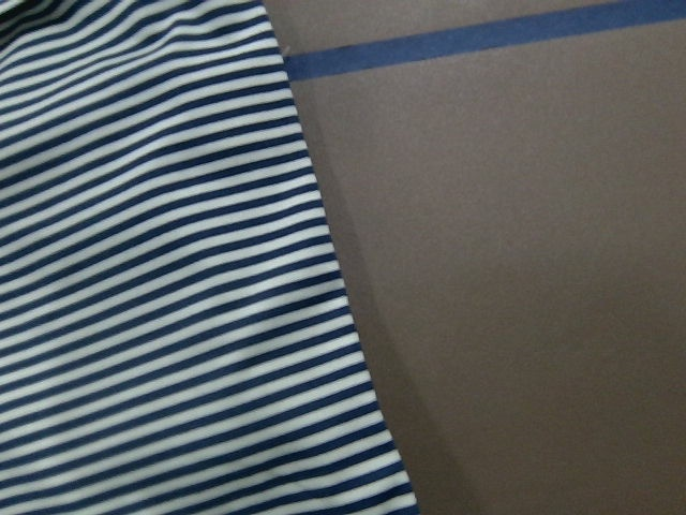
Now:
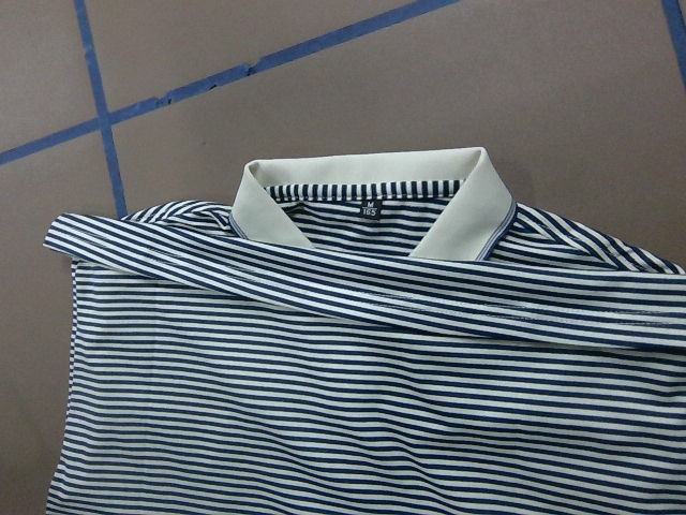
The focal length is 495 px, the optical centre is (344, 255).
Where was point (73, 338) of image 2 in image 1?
out of view
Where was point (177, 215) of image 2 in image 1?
out of view
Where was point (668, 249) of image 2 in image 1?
out of view
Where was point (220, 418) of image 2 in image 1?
out of view
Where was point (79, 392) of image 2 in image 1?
out of view
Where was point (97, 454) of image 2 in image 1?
out of view
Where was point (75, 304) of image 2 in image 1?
out of view
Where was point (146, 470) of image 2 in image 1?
out of view
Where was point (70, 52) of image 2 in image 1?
out of view
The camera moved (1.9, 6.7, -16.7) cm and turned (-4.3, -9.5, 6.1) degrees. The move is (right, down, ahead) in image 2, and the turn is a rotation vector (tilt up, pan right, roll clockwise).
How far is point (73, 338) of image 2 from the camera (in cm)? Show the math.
Same point in image 1: out of view, so can't triangulate
Depth: about 38.8 cm
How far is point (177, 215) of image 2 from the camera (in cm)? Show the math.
Same point in image 1: out of view, so can't triangulate
Depth: about 36.0 cm
